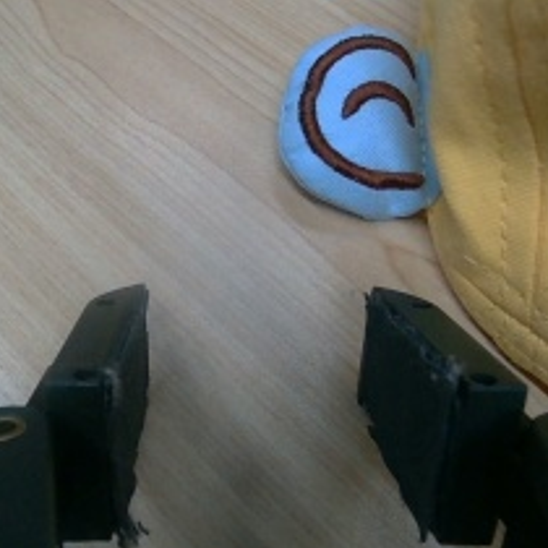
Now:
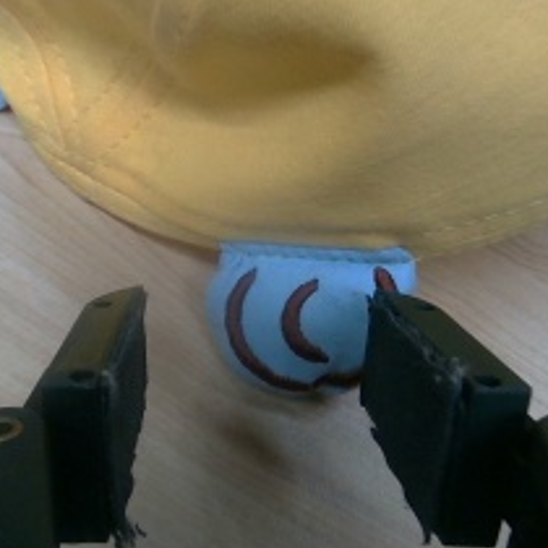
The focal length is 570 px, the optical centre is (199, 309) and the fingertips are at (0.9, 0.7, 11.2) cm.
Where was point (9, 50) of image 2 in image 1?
[487, 166]
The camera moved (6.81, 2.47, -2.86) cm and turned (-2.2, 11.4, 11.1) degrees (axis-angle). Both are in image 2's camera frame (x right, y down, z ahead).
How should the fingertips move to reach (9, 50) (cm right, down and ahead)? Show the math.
In image 1: (487, 166)
Lens distortion: small
Without the rotation = (487, 166) rotated by (2.2, -11.4, -11.1) degrees = (327, 114)
Shift in x = 327 − 9 = 318 px
Pixels from centre = 327 − 199 = 128 px
Depth = (focal length × move right − pixels from centre × move ahead) ÷ shift = (570 × 6.81 − 128 × (-2.86)) ÷ 318 = (3881.7 − (-366.08)) ÷ 318 = 4247.78 ÷ 318 = 13.4 cm
Right of the camera = (x − centre x) × depth ÷ focal length = (9 − 199) × 13.4 ÷ 570 = -4.5 cm
Down from the camera = (y − centre y) × depth ÷ focal length = (50 − 309) × 13.4 ÷ 570 = -6.1 cm
From the fingertips = (right, down, depth) − fingertips = (-4.5, -6.1, 13.4) − (0.9, 0.7, 11.2) = (-5.4, -6.8, 2.2) cm
Is that point where the fingertips would close? no
